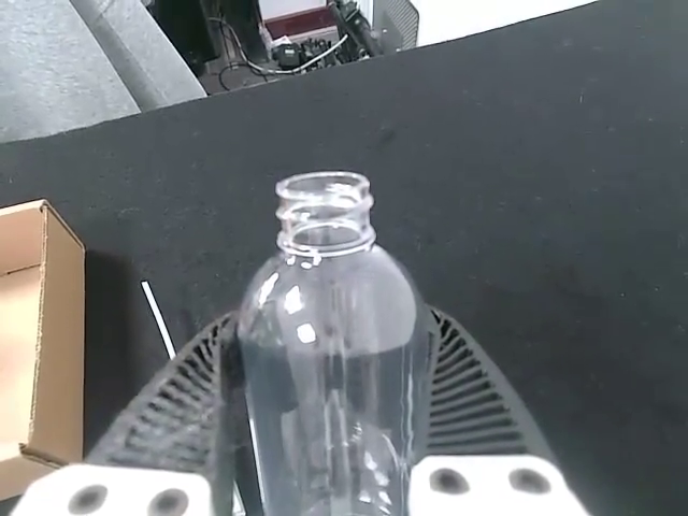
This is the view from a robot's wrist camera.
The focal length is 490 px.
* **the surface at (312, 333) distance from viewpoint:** 0.11 m
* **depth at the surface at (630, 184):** 0.30 m
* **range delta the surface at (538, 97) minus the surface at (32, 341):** 0.05 m
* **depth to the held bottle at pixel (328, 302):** 0.11 m
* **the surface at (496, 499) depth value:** 0.07 m
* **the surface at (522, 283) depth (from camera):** 0.27 m
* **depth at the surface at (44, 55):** 0.55 m
